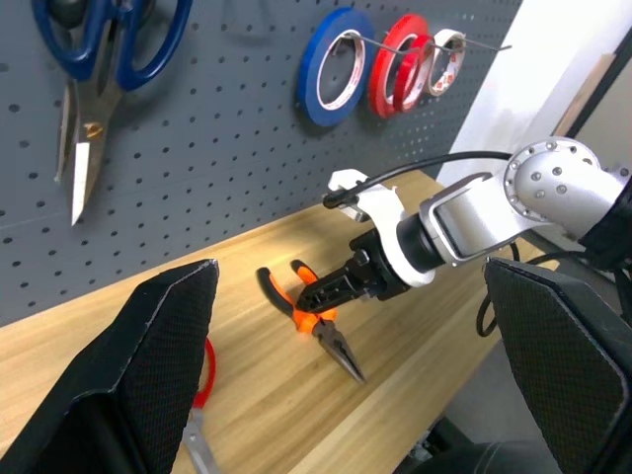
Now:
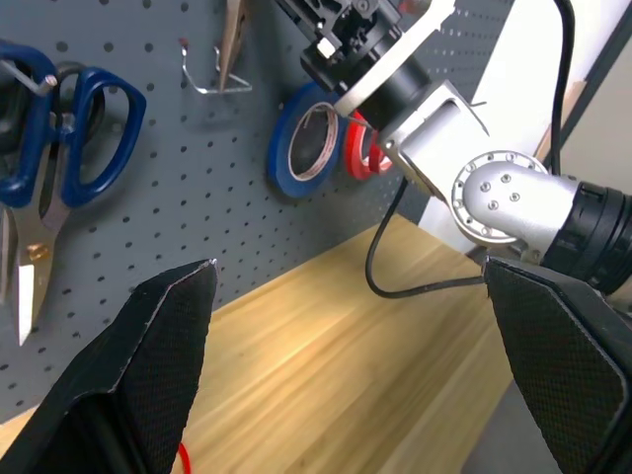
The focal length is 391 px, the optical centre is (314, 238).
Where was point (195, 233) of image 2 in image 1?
[224, 152]
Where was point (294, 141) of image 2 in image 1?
[323, 68]
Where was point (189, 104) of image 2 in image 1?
[229, 12]
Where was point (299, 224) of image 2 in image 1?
[321, 160]
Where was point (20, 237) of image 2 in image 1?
[79, 113]
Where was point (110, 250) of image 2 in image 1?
[149, 152]
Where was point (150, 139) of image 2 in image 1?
[192, 44]
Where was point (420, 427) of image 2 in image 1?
[426, 349]
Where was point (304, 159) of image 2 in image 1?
[330, 89]
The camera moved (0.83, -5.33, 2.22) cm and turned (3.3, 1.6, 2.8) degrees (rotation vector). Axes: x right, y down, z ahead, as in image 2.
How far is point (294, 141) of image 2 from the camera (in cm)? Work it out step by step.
Same point in image 1: (323, 68)
Lens distortion: small
With the camera's turn undone = (323, 68) rotated by (-3.3, -1.6, -2.8) degrees = (304, 94)
Disparity in y = 94 - 141 = -47 px
Pixels from centre = 94 - 238 = -144 px
Depth = (focal length * move down - pixels from centre * move ahead) / disparity = (391 * (-5.33) - (-144) * 2.22) / (-47) = (-2084.03 - (-319.68)) / (-47) = -1764.35 / (-47) = 37.5 cm
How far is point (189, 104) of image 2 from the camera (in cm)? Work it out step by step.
Same point in image 1: (229, 12)
Lens distortion: small
With the camera's turn undone = (229, 12) rotated by (-3.3, -1.6, -2.8) degrees = (210, 44)
Disparity in y = 44 - 104 = -60 px
Pixels from centre = 44 - 238 = -194 px
Depth = (focal length * move down - pixels from centre * move ahead) / disparity = (391 * (-5.33) - (-194) * 2.22) / (-60) = (-2084.03 - (-430.68)) / (-60) = -1653.35 / (-60) = 27.6 cm
